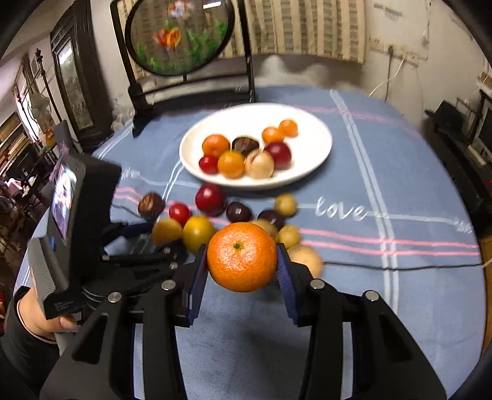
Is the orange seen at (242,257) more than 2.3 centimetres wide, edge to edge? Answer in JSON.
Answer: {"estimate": true}
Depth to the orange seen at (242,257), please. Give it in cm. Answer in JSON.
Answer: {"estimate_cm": 9.7}
